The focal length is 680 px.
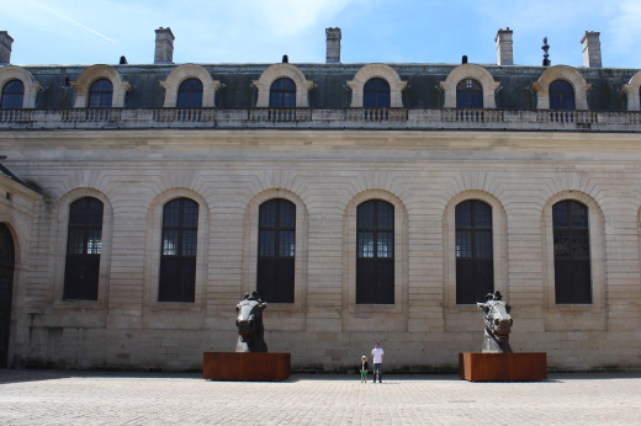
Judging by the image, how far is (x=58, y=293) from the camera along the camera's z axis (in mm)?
29425

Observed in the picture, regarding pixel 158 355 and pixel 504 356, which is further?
pixel 158 355

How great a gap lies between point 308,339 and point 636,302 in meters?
13.6

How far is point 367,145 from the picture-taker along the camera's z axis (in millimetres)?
29272

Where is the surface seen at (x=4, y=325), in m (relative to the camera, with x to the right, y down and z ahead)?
(-12.73, 4.58, 28.53)

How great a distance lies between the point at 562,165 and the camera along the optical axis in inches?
1126

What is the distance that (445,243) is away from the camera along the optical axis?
28389mm

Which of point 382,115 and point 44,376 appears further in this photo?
point 382,115

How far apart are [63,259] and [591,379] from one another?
71.4ft

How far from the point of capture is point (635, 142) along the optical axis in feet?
93.2

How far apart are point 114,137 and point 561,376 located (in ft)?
68.5

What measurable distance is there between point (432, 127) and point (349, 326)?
937cm

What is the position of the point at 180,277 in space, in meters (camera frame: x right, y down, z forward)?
(-5.90, 2.75, 29.34)

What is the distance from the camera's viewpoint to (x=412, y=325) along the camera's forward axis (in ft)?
90.0

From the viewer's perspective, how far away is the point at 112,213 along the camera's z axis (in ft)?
97.7

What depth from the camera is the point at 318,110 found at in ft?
98.3

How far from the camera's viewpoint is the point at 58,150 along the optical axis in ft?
100

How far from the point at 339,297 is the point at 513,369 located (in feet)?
27.6

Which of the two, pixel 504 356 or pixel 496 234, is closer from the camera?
pixel 504 356

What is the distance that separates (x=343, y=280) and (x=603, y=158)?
12396mm

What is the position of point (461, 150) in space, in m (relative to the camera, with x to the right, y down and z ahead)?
(6.10, -2.69, 29.01)
